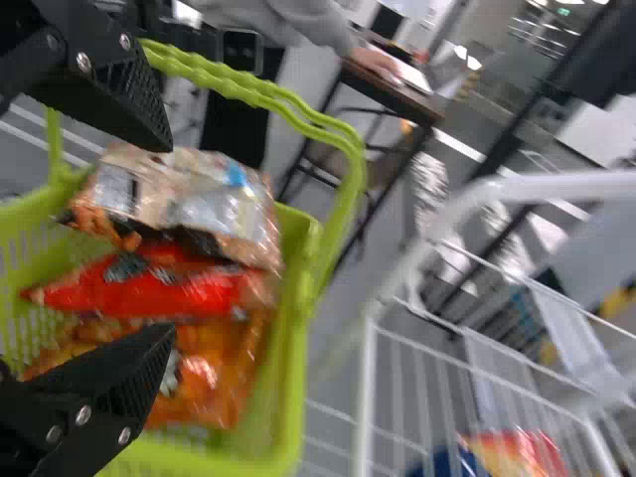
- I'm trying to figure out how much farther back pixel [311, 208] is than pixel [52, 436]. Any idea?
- 218.6 centimetres
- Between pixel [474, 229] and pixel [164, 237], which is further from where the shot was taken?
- pixel [474, 229]
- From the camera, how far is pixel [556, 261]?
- 208.7 centimetres
